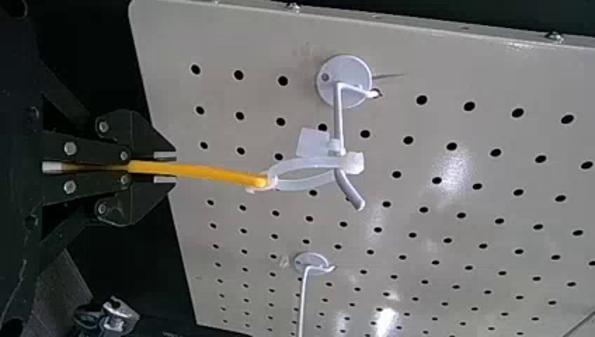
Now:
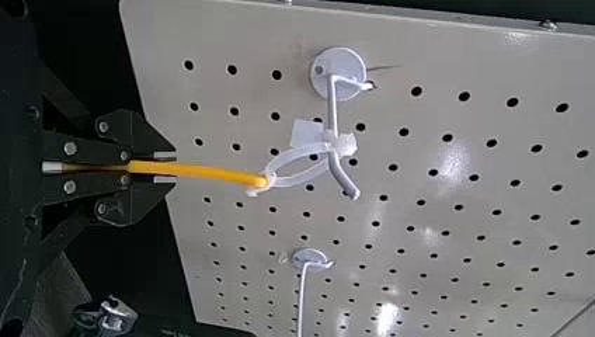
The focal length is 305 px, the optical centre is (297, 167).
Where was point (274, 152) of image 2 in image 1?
[278, 157]
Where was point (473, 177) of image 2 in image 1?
[477, 186]
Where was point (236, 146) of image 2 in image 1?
[241, 150]
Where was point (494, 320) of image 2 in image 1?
[494, 328]
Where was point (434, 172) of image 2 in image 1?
[437, 180]
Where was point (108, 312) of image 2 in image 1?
[110, 313]
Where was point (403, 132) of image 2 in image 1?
[407, 140]
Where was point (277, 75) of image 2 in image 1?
[283, 80]
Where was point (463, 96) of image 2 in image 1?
[468, 105]
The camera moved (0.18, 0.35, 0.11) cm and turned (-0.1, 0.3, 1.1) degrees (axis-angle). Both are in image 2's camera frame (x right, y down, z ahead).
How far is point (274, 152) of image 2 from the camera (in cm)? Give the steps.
Match in image 1: (278, 157)
Lens distortion: small
Corrected for the turn = (278, 157) rotated by (0.1, -0.3, -1.1) degrees = (276, 157)
Shift in y = 157 - 152 = 5 px, too small to triangulate
Depth by eye ≈ 22.9 cm
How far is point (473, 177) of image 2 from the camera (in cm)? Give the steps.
Match in image 1: (477, 186)
Lens distortion: small
Corrected for the turn = (477, 186) rotated by (0.1, -0.3, -1.1) degrees = (475, 182)
Shift in y = 182 - 177 = 5 px, too small to triangulate
Depth by eye ≈ 21.8 cm
